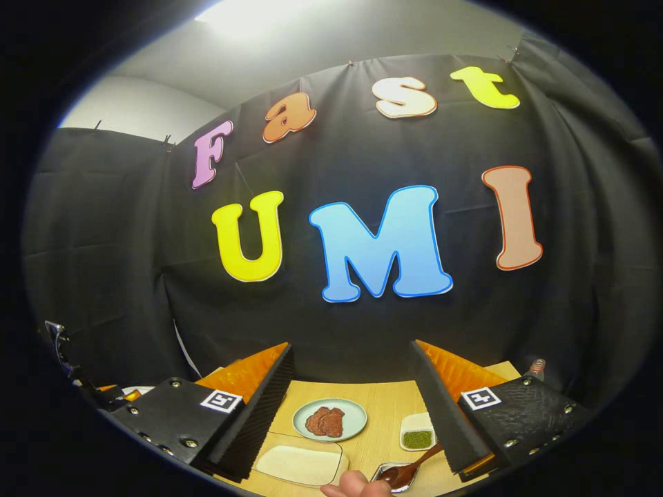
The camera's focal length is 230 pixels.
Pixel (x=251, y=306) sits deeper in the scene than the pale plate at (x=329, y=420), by 26.6 cm.
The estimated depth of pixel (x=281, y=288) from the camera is 64.2 cm.
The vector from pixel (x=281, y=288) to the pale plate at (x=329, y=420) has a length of 45.4 cm.
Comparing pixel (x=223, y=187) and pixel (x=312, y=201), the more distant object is pixel (x=223, y=187).
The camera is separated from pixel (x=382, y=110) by 53.4 cm.
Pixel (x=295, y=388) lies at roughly 59.8 cm from the camera.
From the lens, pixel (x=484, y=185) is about 43.8 cm away.
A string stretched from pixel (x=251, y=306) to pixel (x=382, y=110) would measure 81.5 cm.
